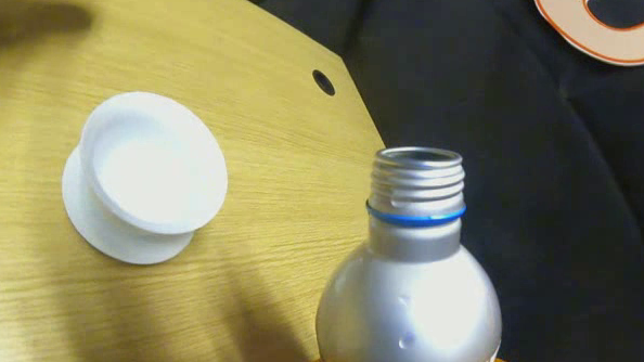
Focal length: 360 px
### Point x=429, y=307 further away than point x=583, y=64? Write 1 for yes and 0 for no.
0

### Hey, which is nearer the camera, point x=566, y=24 or point x=634, y=165?
Point x=634, y=165.

### Can you tell how far point x=582, y=25 is from the camera?
About 13.5 inches.

